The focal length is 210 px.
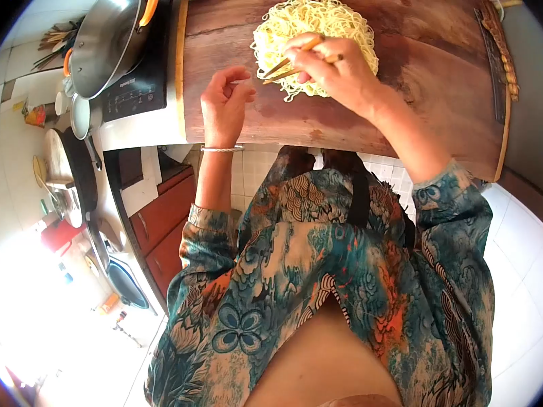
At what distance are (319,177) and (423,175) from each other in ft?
0.632

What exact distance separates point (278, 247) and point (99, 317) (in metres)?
1.501

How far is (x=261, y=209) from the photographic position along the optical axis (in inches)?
14.51

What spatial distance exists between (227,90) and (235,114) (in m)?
0.063

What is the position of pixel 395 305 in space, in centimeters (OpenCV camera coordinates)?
(11.2, 9.2, 14.8)

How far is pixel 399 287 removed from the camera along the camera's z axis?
6.46 inches

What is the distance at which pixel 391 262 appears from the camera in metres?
0.191

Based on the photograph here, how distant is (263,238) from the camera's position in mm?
252

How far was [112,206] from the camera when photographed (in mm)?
686

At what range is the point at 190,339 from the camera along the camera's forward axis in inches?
6.12

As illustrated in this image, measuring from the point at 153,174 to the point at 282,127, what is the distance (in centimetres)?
85.3

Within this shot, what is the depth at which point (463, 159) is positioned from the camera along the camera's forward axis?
0.999 ft

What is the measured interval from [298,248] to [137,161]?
0.917 metres

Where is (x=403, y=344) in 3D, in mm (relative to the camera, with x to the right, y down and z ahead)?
(108, 116, 116)

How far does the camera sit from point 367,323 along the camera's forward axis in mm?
141

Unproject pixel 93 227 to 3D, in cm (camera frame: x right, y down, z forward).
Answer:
(-86.0, 10.8, 72.7)

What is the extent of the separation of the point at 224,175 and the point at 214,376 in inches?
9.73

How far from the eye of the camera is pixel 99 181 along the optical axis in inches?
25.19
